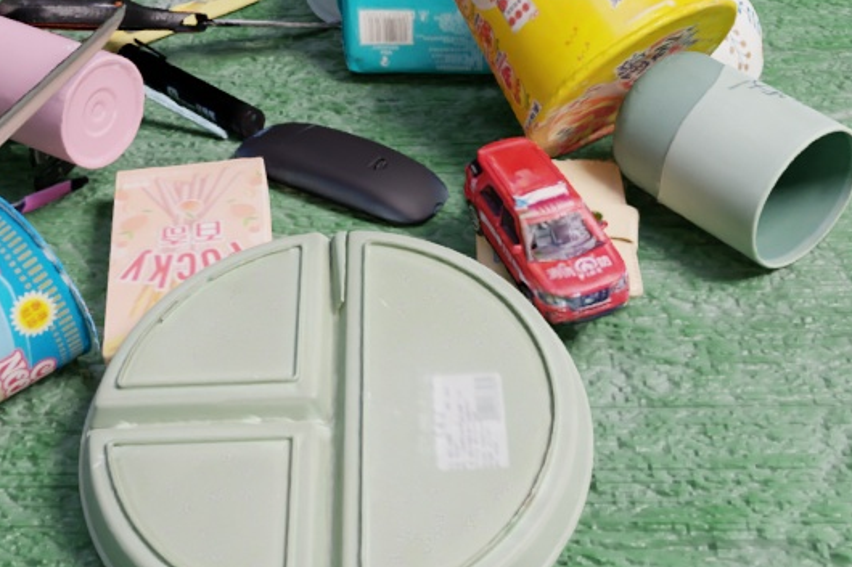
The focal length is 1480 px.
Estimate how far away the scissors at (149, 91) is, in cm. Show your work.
Edges: (93, 39), (222, 139)
True size across the view ≈ 10.0 cm
Apparent size = sqrt((222 - 93)^2 + (139 - 39)^2) = 163 px
Distance from the camera = focal length * true size / apparent size = 1480 * 10.0 / 163 = 90.8 cm
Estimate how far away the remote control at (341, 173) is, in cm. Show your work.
Edges: (253, 136), (442, 207)
True size across the view ≈ 11.6 cm
Apparent size = sqrt((442 - 253)^2 + (207 - 136)^2) = 202 px
Distance from the camera = focal length * true size / apparent size = 1480 * 11.6 / 202 = 85.0 cm
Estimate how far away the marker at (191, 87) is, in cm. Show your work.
Edges: (118, 48), (263, 130)
True size across the view ≈ 10.5 cm
Apparent size = sqrt((263 - 118)^2 + (130 - 48)^2) = 167 px
Distance from the camera = focal length * true size / apparent size = 1480 * 10.5 / 167 = 93.1 cm
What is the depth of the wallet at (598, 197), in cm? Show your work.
Edges: (476, 237), (639, 235)
True size across the view ≈ 8.6 cm
Apparent size = sqrt((639 - 476)^2 + (237 - 235)^2) = 163 px
Distance from the camera = focal length * true size / apparent size = 1480 * 8.6 / 163 = 78.1 cm
